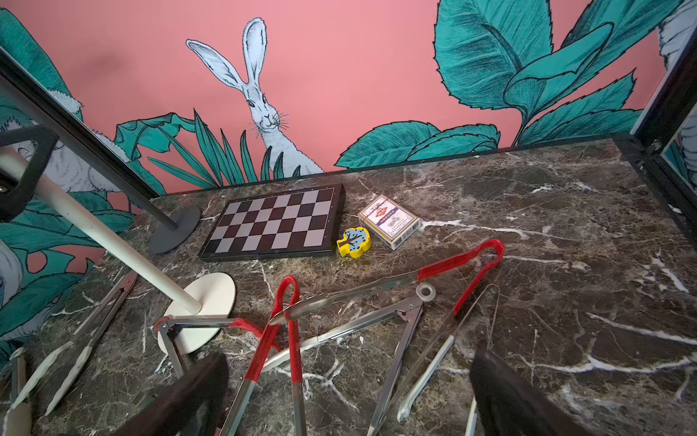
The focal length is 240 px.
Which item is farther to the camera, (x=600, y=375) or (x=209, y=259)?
(x=209, y=259)

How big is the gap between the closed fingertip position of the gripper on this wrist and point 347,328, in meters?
0.225

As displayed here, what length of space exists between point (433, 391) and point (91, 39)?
2.674 ft

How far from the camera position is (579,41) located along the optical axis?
347 mm

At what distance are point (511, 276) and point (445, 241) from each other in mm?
91

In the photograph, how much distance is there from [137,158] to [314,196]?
60.2cm

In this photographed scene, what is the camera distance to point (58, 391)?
1.371ft

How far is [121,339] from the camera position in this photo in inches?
17.53

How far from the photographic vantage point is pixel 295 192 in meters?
0.504

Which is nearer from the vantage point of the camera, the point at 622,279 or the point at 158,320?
the point at 622,279

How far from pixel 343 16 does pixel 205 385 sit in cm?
46.7

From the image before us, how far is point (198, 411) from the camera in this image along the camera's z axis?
3.10 inches

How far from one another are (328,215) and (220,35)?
0.359 metres

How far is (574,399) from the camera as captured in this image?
8.91 inches

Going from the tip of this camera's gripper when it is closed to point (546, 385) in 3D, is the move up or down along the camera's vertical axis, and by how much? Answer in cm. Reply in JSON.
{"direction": "down", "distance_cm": 9.6}

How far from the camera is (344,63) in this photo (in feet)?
1.410

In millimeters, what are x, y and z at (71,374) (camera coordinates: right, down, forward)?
(-469, 239, 416)

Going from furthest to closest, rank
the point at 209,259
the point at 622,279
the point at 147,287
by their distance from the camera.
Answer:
the point at 147,287
the point at 209,259
the point at 622,279

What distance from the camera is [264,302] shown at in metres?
0.398

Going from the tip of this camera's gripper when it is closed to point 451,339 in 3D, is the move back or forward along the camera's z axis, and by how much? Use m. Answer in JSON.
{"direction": "forward", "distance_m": 0.173}

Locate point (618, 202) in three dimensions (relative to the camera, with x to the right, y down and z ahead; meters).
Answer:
(0.363, -0.027, 0.323)

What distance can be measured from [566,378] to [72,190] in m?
1.044

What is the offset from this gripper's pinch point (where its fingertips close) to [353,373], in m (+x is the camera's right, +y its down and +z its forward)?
(0.009, 0.118, 0.201)

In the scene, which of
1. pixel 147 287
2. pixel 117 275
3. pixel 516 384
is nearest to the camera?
pixel 516 384

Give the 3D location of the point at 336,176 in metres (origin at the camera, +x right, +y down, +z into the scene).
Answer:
(-0.020, -0.098, 0.545)

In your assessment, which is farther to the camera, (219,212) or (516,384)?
(219,212)

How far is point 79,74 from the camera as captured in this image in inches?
21.43
